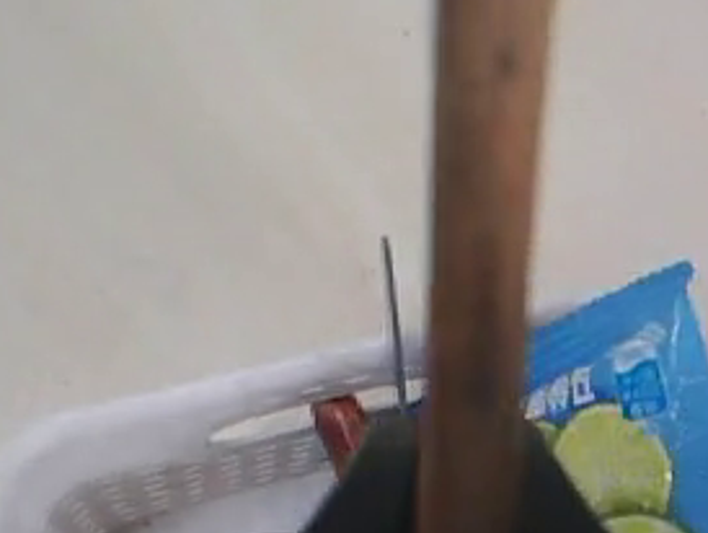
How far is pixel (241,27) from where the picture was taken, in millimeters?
387

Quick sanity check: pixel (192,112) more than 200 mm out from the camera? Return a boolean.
True

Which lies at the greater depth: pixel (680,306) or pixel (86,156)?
pixel (86,156)

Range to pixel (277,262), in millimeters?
364

